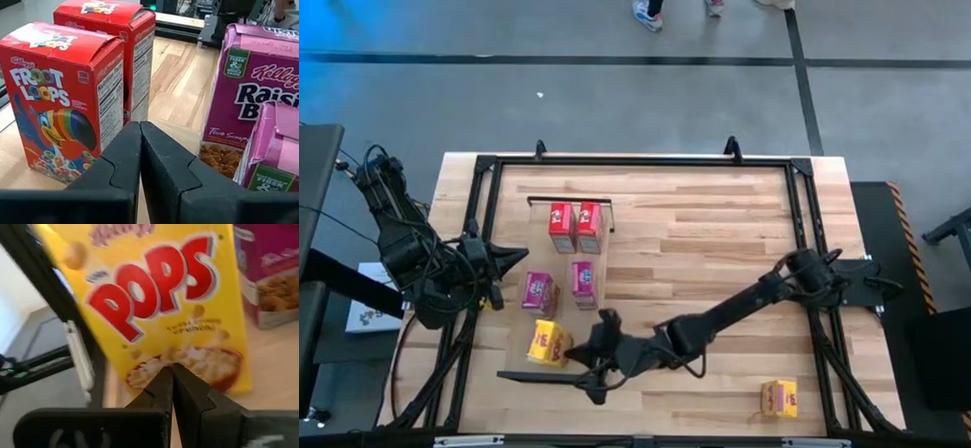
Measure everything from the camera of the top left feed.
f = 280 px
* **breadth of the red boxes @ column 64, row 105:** 3.2 in
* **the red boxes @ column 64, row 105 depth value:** 7.0 in
